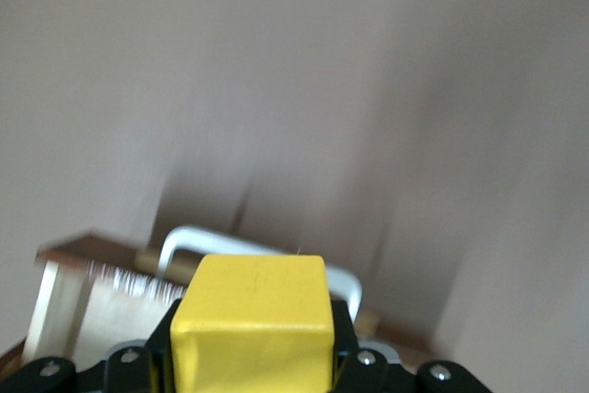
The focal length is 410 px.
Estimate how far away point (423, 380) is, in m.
0.104
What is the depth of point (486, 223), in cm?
46.7
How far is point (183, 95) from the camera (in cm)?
46.8
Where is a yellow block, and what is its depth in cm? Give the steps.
Location: (252, 328)
Opposite edges: (171, 340), (333, 340)
Size in the image = 333 - 171 = 162 px
Real size: about 4.9 cm
Depth = focal length * real size / size in the image = 410 * 4.9 / 162 = 12.4 cm
